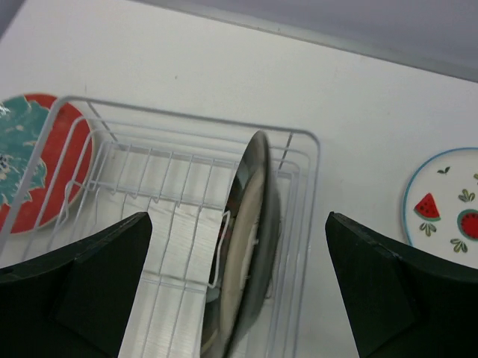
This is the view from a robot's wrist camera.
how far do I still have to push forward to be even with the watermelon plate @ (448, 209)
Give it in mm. 140mm
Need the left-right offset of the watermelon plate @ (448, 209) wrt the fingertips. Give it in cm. 27.8cm right
